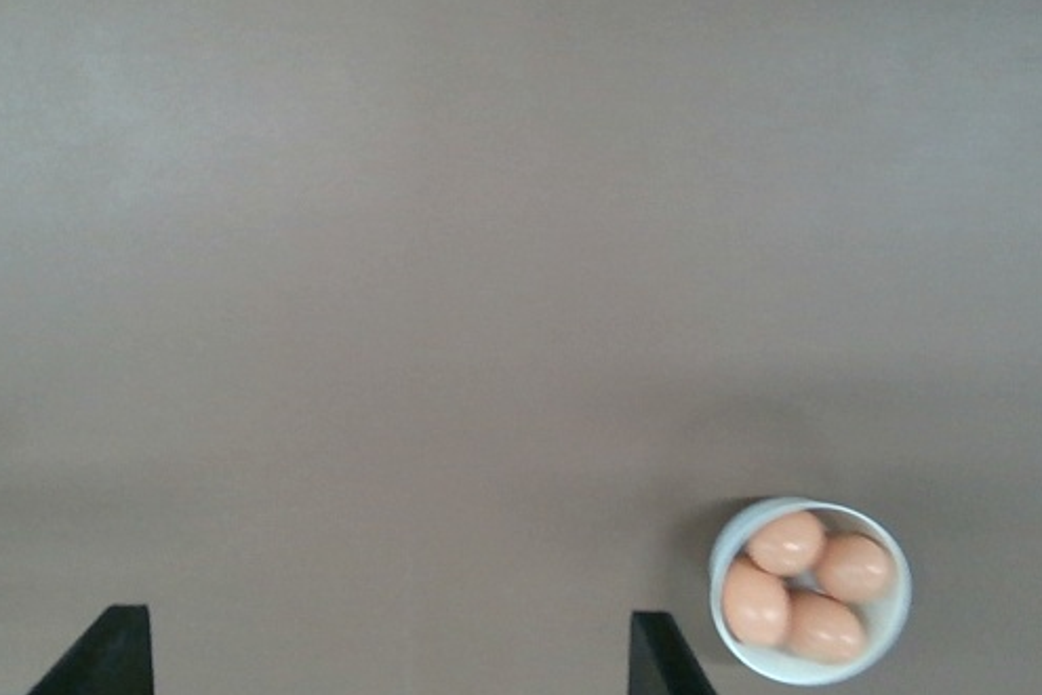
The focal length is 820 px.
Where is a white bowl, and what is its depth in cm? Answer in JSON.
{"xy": [883, 613], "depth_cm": 51.0}
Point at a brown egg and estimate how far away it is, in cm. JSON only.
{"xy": [855, 569], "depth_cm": 49.8}
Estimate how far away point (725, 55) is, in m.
0.496
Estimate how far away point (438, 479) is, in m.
0.540
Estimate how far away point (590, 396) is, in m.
0.529
